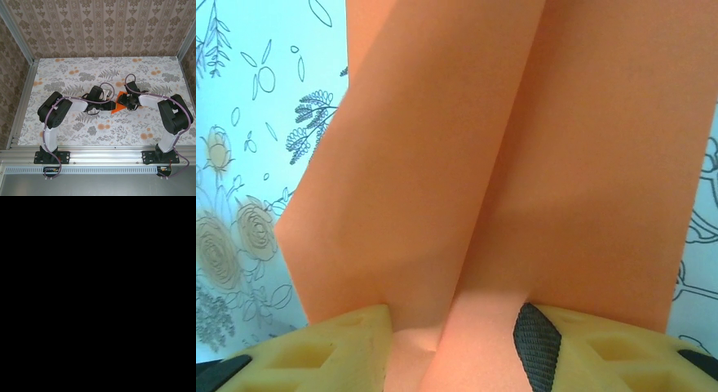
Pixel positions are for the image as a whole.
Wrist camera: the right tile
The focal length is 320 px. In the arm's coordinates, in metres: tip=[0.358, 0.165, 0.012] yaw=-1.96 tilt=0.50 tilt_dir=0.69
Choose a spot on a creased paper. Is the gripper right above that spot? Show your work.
Creased paper: pixel (522, 147)
Where the gripper would land: (471, 307)
Offset right in the image ≈ 0.014 m
Offset up in the image ≈ 0.049 m
Image right, in the arm's axes = (cos(yaw), sin(yaw)) = (cos(-1.96), sin(-1.96)) = (-0.379, -0.925)
Image up, in the arm's axes = (-sin(yaw), cos(yaw)) = (0.925, -0.379)
Move = offset right × image right + offset up × image up = 0.014 × (-0.379, -0.925) + 0.049 × (0.925, -0.379) = (0.040, -0.032) m
New position = tip + move = (0.358, 0.165) + (0.040, -0.032) = (0.398, 0.133) m
Distance to move = √(0.040² + (-0.032)²) = 0.051 m
Lined up (within 0.02 m)? 0.051 ≥ 0.02, so no
